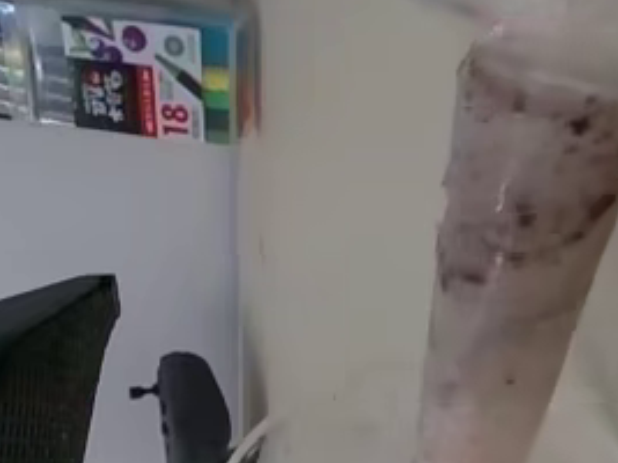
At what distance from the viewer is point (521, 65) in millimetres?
80

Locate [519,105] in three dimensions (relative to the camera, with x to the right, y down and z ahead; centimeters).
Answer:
(1.9, -1.1, 8.0)

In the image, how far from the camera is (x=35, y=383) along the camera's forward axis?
0.08 meters

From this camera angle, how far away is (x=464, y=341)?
0.10 meters

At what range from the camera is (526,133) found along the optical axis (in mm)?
81

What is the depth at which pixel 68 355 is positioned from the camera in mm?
86

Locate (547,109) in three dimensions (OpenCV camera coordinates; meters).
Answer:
(0.021, -0.011, 0.079)

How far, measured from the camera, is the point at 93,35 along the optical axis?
0.46 metres

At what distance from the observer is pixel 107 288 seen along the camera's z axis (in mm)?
101

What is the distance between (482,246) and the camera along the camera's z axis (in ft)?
0.29

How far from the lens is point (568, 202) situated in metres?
0.08

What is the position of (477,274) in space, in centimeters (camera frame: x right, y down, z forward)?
(1.7, 0.4, 9.2)
